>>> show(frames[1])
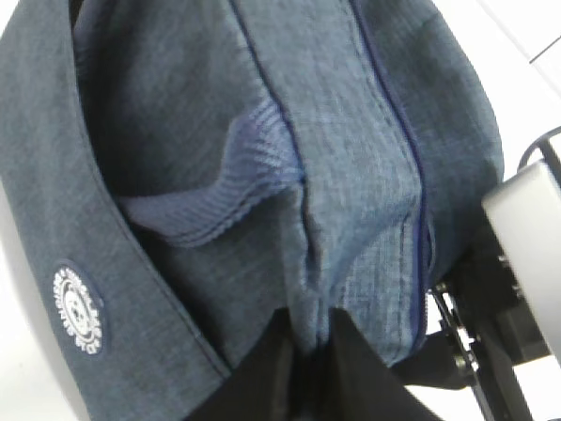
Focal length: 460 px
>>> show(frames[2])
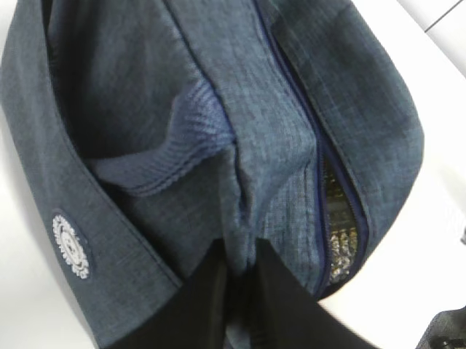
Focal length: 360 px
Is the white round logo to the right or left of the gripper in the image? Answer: Left
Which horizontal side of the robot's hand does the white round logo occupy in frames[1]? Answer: Left
